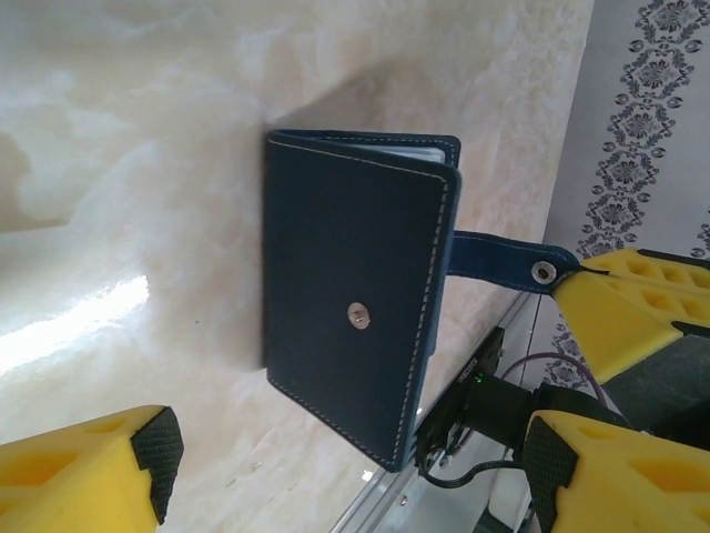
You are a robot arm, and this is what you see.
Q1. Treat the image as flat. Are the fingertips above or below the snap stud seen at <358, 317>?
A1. Below.

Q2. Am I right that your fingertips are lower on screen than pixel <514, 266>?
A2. Yes.

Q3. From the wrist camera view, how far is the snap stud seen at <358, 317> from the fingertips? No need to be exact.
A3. 2 inches.

